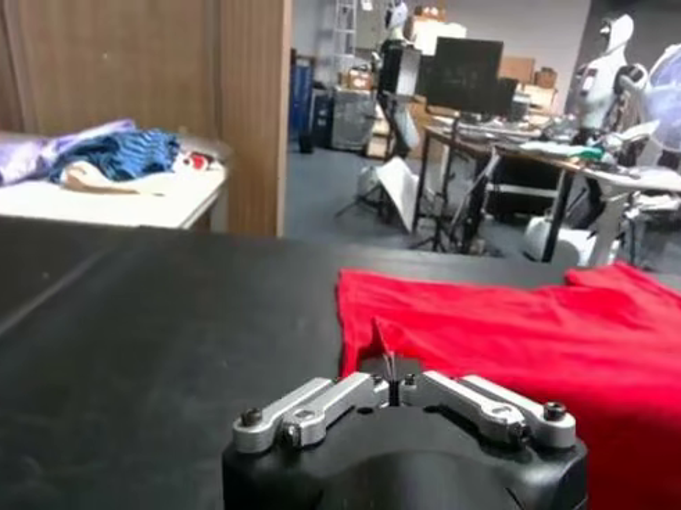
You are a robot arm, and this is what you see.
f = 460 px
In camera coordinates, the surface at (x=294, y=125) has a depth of 255.8 inches.
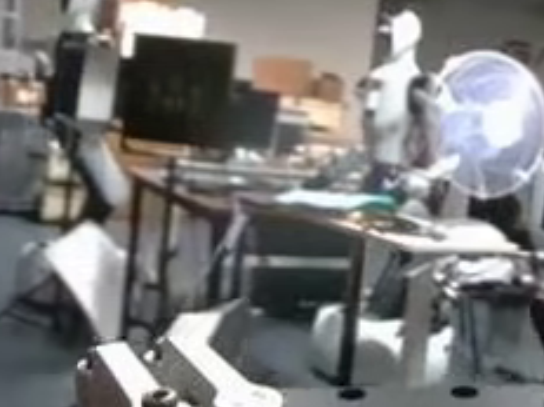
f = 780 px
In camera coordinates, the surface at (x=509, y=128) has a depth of 69.8 inches.
